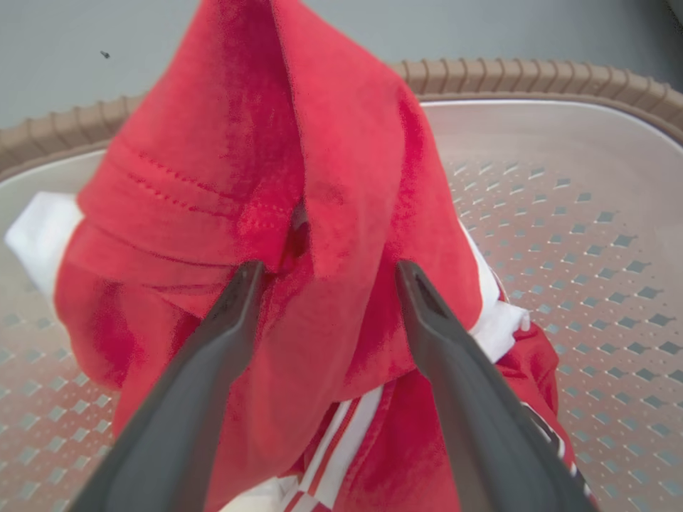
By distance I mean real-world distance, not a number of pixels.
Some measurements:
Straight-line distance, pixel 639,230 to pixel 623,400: 9 centimeters.
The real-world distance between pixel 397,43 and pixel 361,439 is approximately 32 centimeters.
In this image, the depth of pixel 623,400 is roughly 17 centimeters.
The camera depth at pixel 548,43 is 32 centimeters.
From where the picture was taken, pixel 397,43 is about 30 centimeters away.
